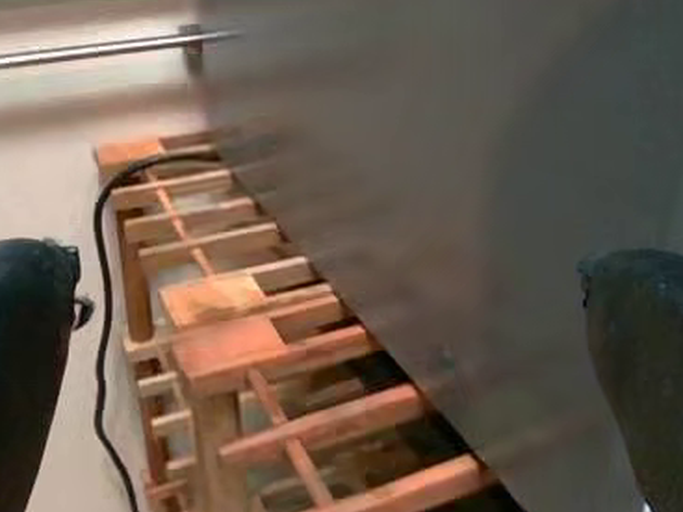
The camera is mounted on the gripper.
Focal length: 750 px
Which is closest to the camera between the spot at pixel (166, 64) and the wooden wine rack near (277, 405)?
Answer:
The wooden wine rack near (277, 405)
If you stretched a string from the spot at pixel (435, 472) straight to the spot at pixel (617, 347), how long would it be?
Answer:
23.4 cm
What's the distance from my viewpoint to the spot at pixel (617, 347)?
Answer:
9.7 cm
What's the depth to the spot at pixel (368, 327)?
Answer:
39.8 cm
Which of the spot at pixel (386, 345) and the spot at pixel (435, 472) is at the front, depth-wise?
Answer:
The spot at pixel (435, 472)
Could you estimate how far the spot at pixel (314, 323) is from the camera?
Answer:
40.2 cm
